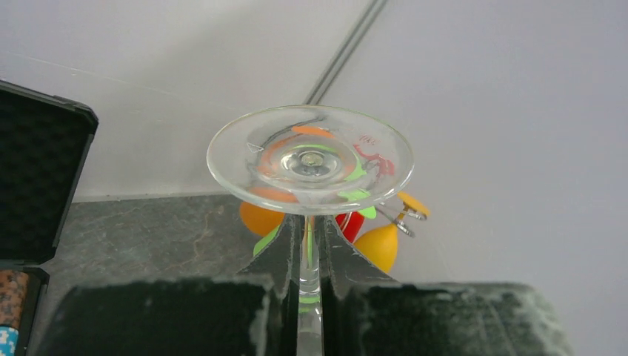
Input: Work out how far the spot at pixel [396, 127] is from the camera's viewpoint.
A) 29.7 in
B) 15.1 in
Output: A
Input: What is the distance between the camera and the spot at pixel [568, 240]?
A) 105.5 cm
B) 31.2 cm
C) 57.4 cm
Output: C
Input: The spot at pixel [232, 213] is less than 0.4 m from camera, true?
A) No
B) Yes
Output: A
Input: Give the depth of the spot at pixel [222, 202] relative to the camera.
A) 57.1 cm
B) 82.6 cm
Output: B
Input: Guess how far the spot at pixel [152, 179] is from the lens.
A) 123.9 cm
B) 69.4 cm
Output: B
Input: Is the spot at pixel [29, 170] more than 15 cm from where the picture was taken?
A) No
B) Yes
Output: B
